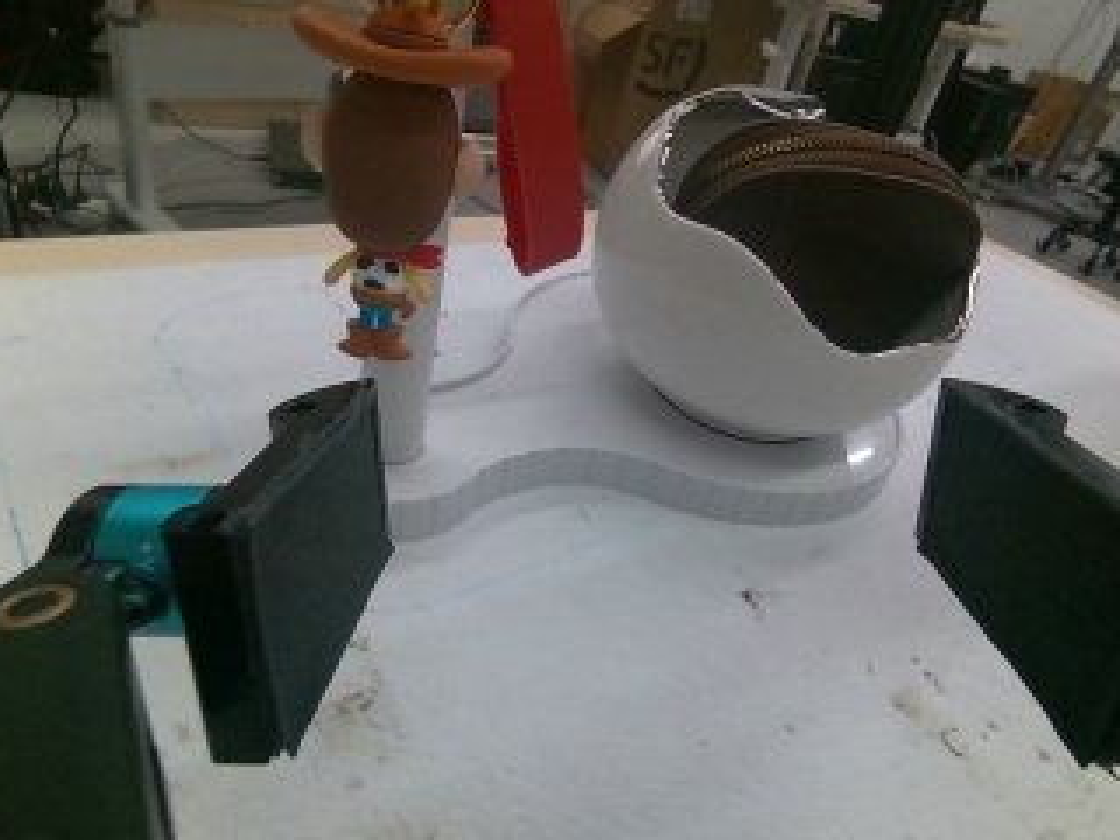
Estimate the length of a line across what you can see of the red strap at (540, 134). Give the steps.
Physical size ≈ 2.0 cm
Edges: (498, 139), (578, 130)
Apparent size = sqrt((578 - 498)^2 + (139 - 130)^2) = 81 px
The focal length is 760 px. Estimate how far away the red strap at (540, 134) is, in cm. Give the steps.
Depth = focal length * physical size / apparent size = 760 * 2.0 / 81 = 18.8 cm
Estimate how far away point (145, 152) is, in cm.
152.2
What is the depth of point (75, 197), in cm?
162.5
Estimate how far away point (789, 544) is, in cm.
25.9
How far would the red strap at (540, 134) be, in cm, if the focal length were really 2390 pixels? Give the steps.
Depth = focal length * physical size / apparent size = 2390 * 2.0 / 81 = 59.0 cm
